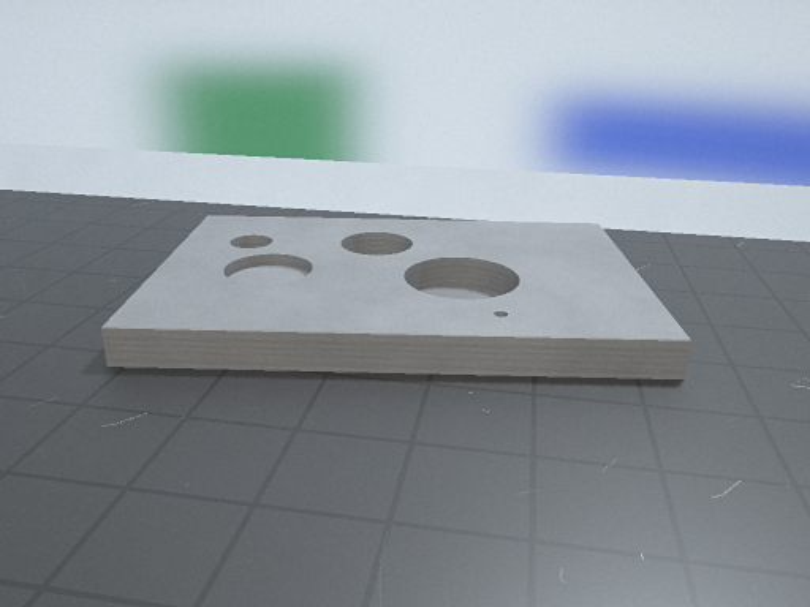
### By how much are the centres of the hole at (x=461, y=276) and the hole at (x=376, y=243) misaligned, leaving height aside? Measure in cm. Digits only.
6

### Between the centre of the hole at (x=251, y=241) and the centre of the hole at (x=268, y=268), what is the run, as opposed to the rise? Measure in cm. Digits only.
4

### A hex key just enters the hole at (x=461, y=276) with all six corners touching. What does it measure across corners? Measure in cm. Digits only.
5

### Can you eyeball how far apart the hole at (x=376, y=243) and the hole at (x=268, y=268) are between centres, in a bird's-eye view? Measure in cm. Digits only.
6

